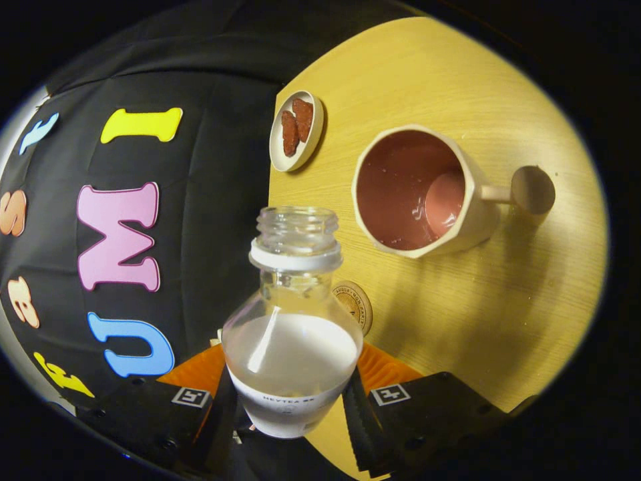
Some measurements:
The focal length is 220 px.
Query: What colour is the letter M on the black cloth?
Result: The letter M is pink.
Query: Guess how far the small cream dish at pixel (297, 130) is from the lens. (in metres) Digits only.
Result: 0.413
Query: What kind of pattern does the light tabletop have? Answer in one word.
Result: Woodgrain
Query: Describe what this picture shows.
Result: A gripper holds an open clear bottle of whitish liquid near a wooden table with a mug and a small dish on it, beside a black cloth with colourful letters.
